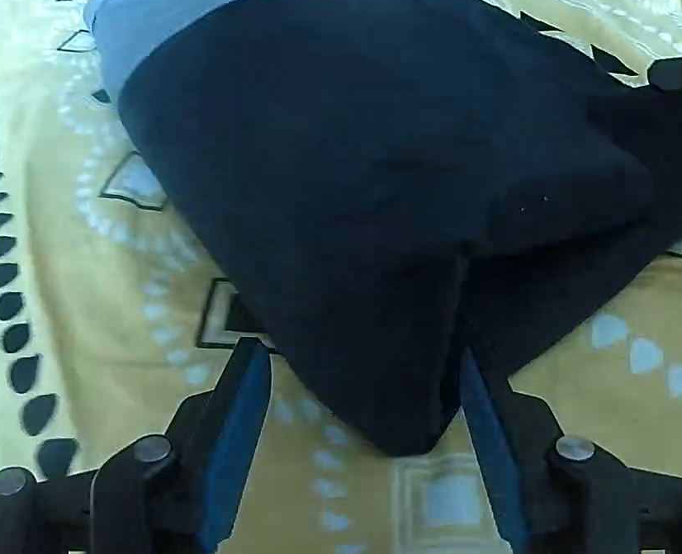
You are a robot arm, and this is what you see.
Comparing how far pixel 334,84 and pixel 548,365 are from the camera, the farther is pixel 334,84.
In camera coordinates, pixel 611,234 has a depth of 18.5 centimeters.
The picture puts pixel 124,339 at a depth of 16.0 centimeters.
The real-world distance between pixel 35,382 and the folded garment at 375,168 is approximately 13.8 centimeters.
